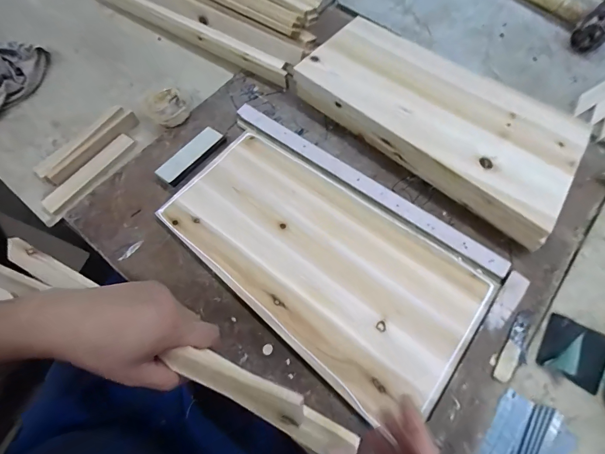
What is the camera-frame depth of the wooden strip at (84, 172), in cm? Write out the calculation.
Edge pixels: (47, 211), (129, 136)
Physical size across the view ~ 16.9 cm
Size in the image = sqrt((129 - 47)**2 + (211 - 136)**2) = 111 px
Focal length ~ 320 px
Depth = focal length * physical size / size in the image = 320 * 16.9 / 111 = 48.7 cm
